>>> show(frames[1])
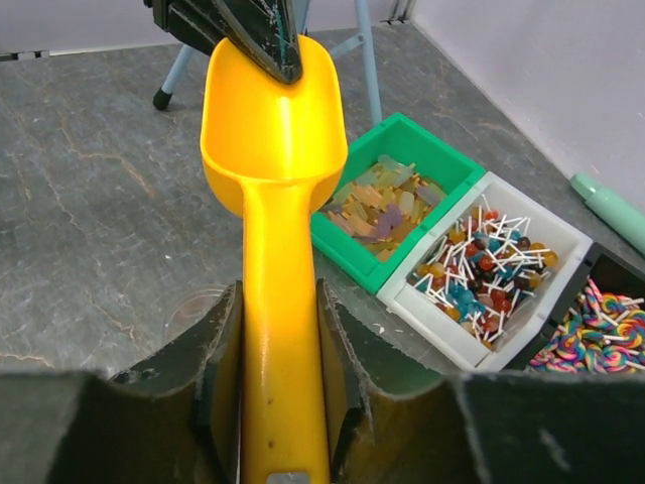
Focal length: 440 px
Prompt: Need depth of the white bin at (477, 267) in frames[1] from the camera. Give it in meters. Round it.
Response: I'd estimate 0.47 m.

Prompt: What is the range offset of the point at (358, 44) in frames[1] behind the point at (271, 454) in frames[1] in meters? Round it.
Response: I'd say 0.37 m.

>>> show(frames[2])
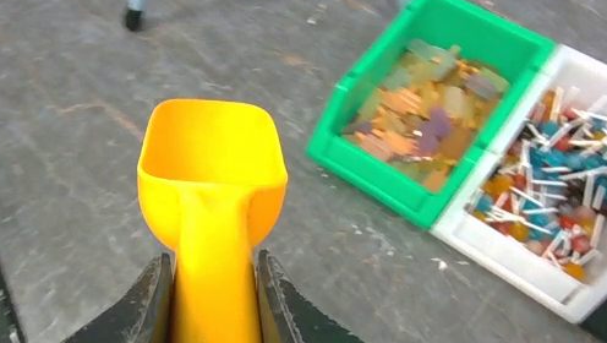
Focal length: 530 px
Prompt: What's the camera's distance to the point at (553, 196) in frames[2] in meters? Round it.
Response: 0.47 m or so.

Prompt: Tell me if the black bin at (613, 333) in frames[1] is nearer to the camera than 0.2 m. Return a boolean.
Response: False

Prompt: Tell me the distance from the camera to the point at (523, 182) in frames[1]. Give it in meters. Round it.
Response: The point at (523, 182) in frames[1] sits about 0.60 m away.

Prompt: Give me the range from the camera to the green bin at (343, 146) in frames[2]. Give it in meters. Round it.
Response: The green bin at (343, 146) in frames[2] sits about 0.45 m away.

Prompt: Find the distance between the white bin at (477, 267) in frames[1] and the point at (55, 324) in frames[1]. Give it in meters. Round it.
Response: About 0.41 m.

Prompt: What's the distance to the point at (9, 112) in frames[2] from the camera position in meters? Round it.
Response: Around 0.50 m.

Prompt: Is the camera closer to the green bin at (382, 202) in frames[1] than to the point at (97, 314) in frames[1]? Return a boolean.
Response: False

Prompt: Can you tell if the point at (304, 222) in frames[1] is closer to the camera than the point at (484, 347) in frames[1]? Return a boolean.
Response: True

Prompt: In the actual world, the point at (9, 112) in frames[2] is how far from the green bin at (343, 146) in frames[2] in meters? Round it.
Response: ~0.33 m

